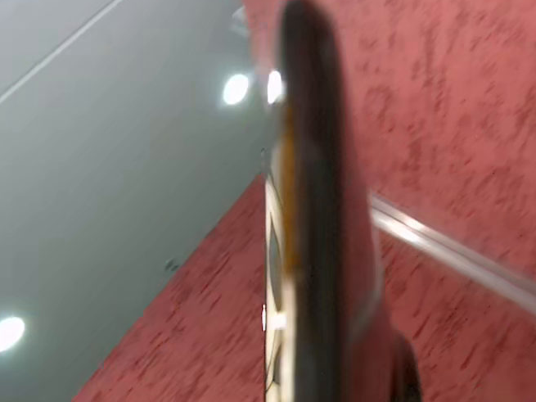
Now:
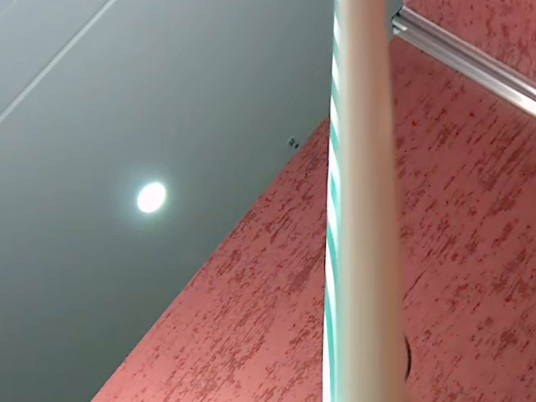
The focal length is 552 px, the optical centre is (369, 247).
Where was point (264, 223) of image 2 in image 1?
[131, 360]
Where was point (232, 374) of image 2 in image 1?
out of view
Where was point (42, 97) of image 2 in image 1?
out of view
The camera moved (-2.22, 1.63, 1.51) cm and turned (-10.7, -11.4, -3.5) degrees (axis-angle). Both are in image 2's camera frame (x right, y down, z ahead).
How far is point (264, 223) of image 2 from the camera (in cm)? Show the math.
Match in image 1: (131, 360)
Lens distortion: small, but non-square pixels can throw off triangulation
Estimated depth ≈ 93.2 cm
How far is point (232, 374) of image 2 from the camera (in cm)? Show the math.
Match in image 1: out of view, so can't triangulate
Estimated depth ≈ 85.6 cm
